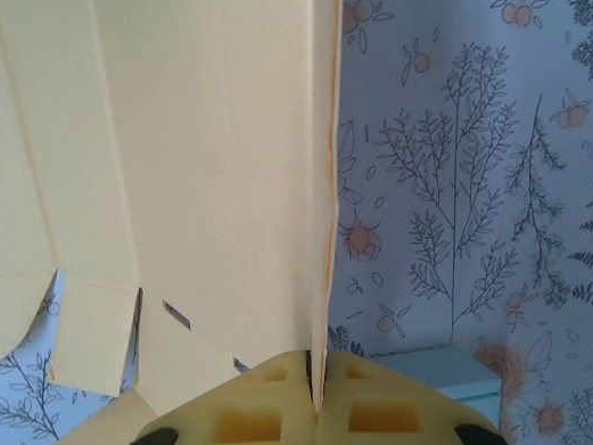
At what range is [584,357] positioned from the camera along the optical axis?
26.7 cm

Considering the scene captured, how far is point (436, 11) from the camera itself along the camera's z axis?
20.3 cm

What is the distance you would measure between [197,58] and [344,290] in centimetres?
14.4

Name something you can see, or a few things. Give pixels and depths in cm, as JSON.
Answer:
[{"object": "sheet", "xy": [170, 138], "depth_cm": 13.5}]

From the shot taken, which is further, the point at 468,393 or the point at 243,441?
the point at 468,393

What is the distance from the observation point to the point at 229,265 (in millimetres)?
128

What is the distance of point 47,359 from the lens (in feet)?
0.668

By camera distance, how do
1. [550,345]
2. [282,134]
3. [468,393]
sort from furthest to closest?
[550,345]
[468,393]
[282,134]

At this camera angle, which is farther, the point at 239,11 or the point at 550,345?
the point at 550,345

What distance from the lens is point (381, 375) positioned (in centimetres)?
7.9

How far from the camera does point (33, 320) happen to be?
0.646ft

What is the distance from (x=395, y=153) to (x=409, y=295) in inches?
2.96

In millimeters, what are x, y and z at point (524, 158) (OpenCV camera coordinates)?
(120, -34, 229)

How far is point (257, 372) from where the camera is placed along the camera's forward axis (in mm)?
81

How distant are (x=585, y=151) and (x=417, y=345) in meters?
0.140

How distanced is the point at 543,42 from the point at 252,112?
18.9cm

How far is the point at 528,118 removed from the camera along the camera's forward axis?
225 millimetres

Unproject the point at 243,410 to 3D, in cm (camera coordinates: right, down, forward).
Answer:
(-0.8, 3.0, 7.1)
